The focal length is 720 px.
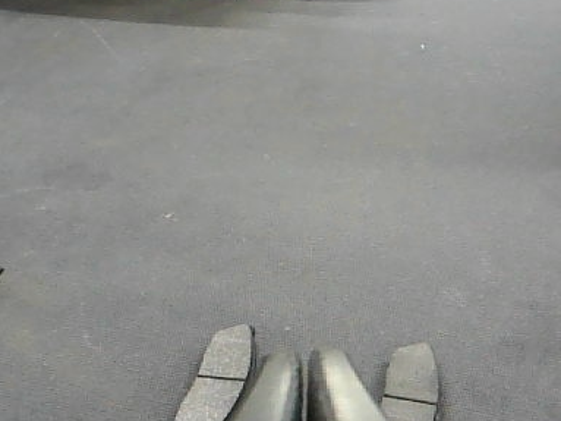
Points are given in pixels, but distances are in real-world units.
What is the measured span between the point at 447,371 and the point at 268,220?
0.214 meters

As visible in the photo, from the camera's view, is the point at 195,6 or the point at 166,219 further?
the point at 195,6

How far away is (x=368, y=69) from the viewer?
2.758 feet

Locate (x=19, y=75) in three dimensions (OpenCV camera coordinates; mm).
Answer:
(-319, -165, 904)

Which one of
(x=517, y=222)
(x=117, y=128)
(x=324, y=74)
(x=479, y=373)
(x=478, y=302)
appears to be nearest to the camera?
(x=479, y=373)

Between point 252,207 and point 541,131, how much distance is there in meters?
0.295

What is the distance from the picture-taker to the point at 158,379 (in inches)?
18.78

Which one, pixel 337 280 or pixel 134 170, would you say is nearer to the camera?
pixel 337 280

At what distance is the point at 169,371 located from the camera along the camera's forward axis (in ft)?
1.582

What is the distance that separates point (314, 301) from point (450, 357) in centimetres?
10.7

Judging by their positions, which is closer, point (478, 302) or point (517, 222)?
point (478, 302)

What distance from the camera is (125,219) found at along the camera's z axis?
63.1 cm

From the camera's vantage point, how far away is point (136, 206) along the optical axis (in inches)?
25.45

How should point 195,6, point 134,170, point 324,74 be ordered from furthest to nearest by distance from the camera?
point 195,6 > point 324,74 > point 134,170

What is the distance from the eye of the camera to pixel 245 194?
0.648 m

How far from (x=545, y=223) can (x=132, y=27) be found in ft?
2.163

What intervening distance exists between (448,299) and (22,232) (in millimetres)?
363

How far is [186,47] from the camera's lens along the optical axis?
3.066 feet

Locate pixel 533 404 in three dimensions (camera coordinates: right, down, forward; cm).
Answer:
(15.4, 11.7, 43.3)

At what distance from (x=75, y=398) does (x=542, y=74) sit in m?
0.599

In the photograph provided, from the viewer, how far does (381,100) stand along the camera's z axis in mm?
777

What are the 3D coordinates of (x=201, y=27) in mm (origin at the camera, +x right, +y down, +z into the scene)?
(-107, -249, 992)

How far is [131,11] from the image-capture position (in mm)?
1063
